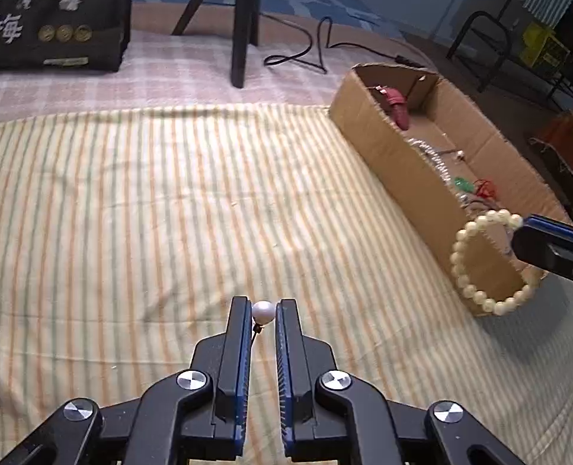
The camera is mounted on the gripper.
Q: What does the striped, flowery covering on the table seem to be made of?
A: Fabric
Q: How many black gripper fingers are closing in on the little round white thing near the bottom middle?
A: Two
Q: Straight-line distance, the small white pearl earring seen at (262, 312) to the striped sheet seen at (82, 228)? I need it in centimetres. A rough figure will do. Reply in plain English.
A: It comes to 15 centimetres.
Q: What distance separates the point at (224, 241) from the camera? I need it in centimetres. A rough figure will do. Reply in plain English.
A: Around 24 centimetres.
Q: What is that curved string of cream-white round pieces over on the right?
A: It looks like a beaded bracelet with pearl-like beads.
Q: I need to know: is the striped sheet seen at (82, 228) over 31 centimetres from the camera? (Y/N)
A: N
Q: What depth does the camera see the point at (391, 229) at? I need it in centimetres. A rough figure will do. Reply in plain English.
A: It's 30 centimetres away.
